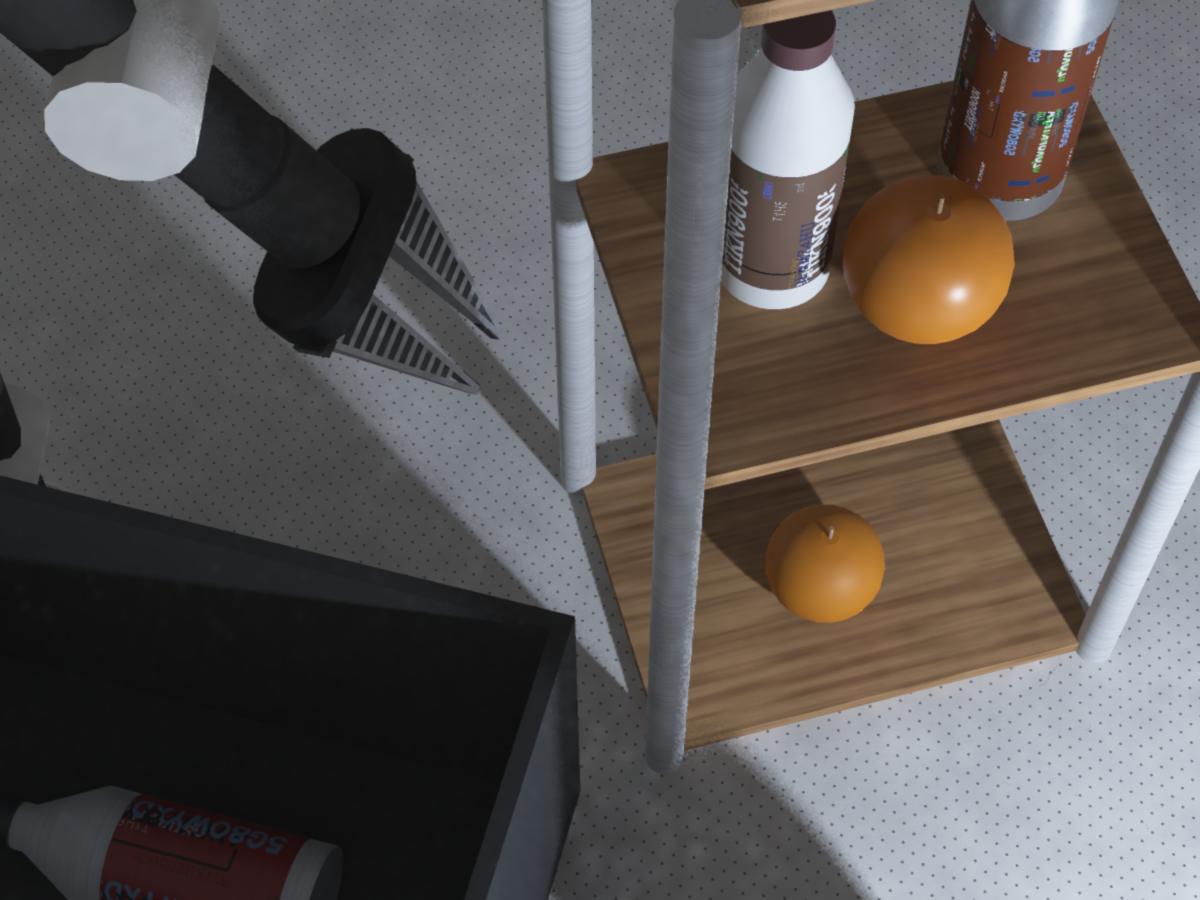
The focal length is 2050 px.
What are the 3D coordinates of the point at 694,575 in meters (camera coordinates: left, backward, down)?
(-0.045, -0.974, 0.060)

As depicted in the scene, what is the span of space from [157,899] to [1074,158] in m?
0.605

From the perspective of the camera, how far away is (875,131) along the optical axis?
3.346 feet

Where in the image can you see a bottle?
(786, 164)

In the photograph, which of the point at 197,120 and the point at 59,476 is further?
the point at 59,476

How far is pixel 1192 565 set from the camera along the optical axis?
1240 millimetres

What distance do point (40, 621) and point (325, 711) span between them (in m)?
0.168

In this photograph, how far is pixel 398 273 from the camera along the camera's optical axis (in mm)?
1357

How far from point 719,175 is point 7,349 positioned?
29.33 inches

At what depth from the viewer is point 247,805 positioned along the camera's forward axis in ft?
3.802

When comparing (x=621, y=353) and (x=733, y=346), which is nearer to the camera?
(x=733, y=346)

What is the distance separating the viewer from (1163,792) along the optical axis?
116.4 cm

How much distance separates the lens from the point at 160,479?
50.18 inches

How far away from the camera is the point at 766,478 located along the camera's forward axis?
1262 millimetres

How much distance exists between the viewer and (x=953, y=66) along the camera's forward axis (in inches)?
57.08

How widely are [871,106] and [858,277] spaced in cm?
14.7

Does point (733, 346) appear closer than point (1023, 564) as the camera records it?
Yes

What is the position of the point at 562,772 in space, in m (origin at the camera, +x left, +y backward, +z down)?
(0.020, -1.067, 0.168)
